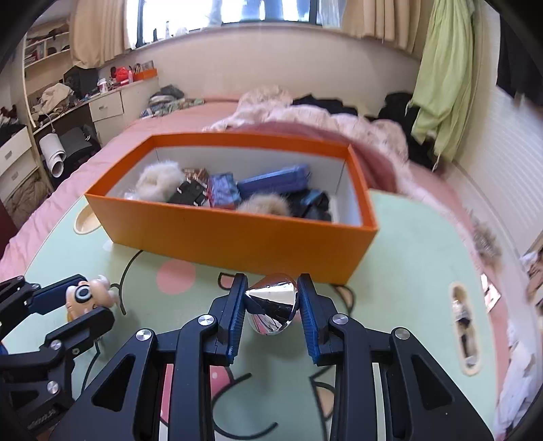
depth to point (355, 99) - 106.9 cm
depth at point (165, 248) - 16.2 cm
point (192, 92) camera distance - 119.2 cm
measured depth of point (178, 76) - 110.1 cm
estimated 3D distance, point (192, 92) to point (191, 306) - 154.8 cm
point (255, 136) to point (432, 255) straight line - 23.8 cm
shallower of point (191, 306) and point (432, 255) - Point (191, 306)
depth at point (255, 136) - 20.7 cm
